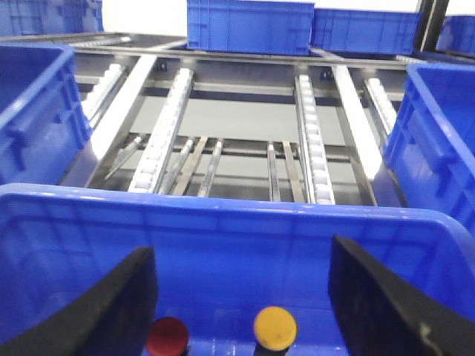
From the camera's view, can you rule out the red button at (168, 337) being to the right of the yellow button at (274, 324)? Yes.
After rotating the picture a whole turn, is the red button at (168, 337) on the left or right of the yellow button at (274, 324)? Left.
